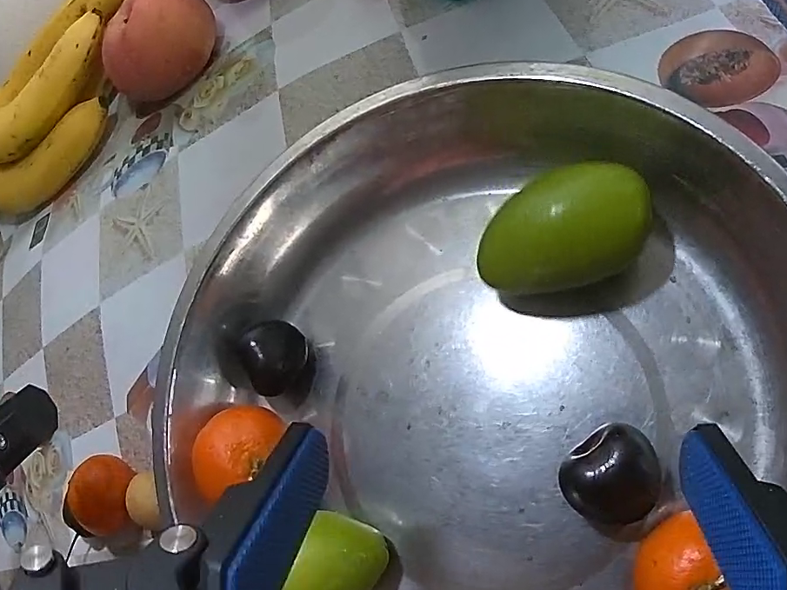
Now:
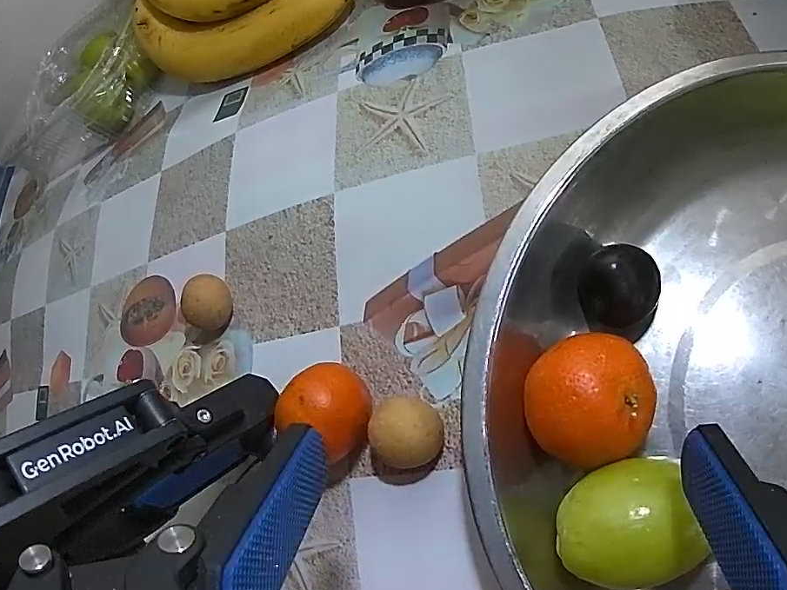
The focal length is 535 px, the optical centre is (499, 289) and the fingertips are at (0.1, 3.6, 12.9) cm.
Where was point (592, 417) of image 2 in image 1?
[224, 482]
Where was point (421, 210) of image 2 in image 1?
[151, 310]
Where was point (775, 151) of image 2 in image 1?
[423, 183]
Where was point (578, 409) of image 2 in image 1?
[218, 476]
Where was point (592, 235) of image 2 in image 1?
[246, 313]
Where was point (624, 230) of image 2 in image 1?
[283, 300]
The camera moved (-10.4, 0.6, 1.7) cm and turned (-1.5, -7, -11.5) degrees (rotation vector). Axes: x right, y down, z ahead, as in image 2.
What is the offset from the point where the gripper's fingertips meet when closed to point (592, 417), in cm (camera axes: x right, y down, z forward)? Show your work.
Same point in image 1: (224, 482)
Lens distortion: too large to triangulate
Depth by eye ≈ 14.1 cm
Right of the camera = (x - centre x) × depth / focal length = (592 - 499) × 14.1 / 535 = 2.5 cm
Down from the camera = (y - centre y) × depth / focal length = (417 - 289) × 14.1 / 535 = 3.4 cm
From the fingertips = (right, down, depth) - fingertips = (2.5, 3.4, 14.1) - (0.1, 3.6, 12.9) = (2.4, -0.2, 1.2) cm
Is that point where the fingertips would close? maybe
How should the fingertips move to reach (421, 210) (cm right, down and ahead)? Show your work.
Same point in image 1: (151, 310)
Lens distortion: too large to triangulate
Depth by eye ≈ 21.5 cm
Right of the camera = (x - centre x) × depth / focal length = (421 - 499) × 21.5 / 535 = -3.1 cm
Down from the camera = (y - centre y) × depth / focal length = (210 - 289) × 21.5 / 535 = -3.2 cm
From the fingertips = (right, down, depth) - fingertips = (-3.1, -3.2, 21.5) - (0.1, 3.6, 12.9) = (-3.2, -6.8, 8.6) cm
Is that point where the fingertips would close? no
